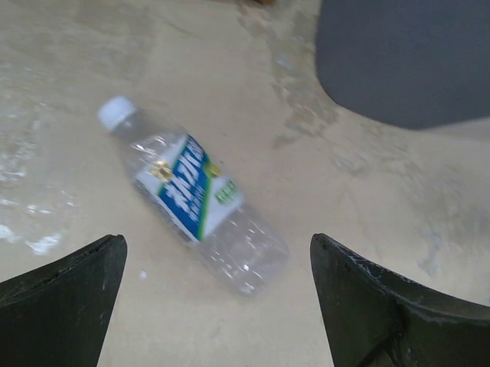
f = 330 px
Query: If you kept only the pixel columns with index below width / 2, would the white cap at pixel 117,110 still be visible?
Result: yes
Query: Judging by the camera image, is 'the gripper is not to the left of the white cap at pixel 117,110' true or false?
Result: true
